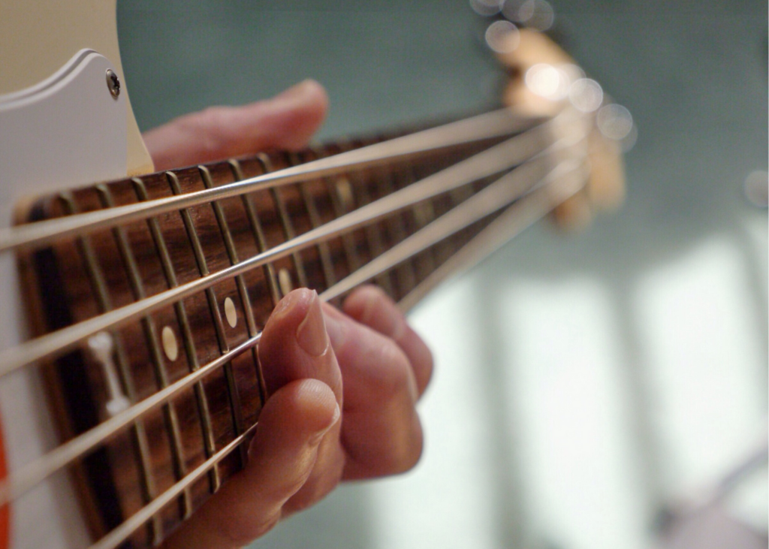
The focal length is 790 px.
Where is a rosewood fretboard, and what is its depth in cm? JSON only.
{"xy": [204, 312], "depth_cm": 18.2}
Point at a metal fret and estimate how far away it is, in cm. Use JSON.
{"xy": [124, 374], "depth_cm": 15.8}
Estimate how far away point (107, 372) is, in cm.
15.5
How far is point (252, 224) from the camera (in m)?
0.21
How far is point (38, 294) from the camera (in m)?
0.15
